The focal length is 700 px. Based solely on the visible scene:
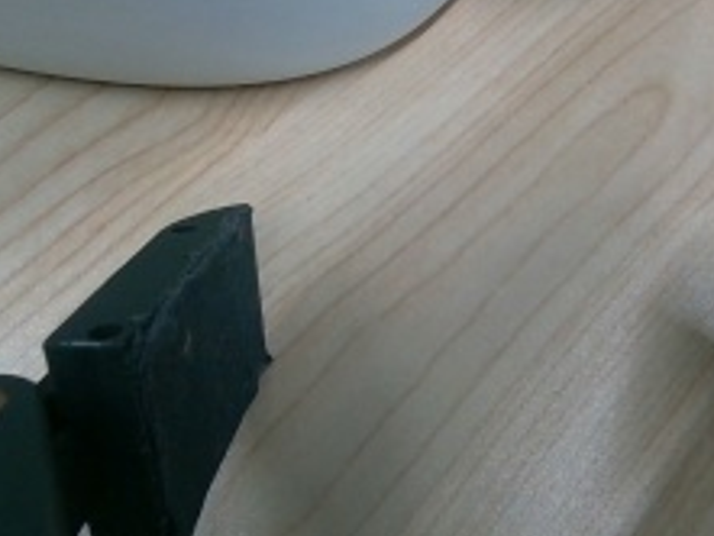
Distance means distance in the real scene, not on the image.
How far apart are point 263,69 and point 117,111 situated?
2.8 cm

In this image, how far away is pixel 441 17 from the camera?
13.2 cm

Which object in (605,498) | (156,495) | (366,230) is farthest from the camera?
(366,230)

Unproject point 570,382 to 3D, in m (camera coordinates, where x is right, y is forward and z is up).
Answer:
(0.031, 0.100, -0.017)

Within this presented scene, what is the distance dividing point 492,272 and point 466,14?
0.179 ft

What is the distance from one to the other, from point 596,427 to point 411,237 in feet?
0.134

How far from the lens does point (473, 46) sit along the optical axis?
129 mm

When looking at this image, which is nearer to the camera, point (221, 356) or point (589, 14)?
point (221, 356)

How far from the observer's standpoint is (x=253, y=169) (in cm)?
12.2

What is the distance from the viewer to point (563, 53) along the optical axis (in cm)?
12.6

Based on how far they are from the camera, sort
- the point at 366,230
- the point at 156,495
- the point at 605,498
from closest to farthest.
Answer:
1. the point at 156,495
2. the point at 605,498
3. the point at 366,230

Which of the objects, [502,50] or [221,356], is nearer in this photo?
[221,356]

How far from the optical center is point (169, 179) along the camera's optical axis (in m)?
0.122

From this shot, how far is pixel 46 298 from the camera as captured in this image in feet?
0.377

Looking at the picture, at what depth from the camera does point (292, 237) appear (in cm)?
11.5

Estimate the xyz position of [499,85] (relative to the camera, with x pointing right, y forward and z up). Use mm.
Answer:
(26, 124, 33)

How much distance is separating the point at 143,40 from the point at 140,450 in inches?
2.89

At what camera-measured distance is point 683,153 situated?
11.4 centimetres

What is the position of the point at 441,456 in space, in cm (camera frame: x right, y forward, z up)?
(1.2, 9.8, -2.7)

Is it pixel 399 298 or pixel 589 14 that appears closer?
pixel 399 298

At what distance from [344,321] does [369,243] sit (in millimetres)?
14

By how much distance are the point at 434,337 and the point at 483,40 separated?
0.059 meters

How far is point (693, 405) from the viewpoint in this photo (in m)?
0.096
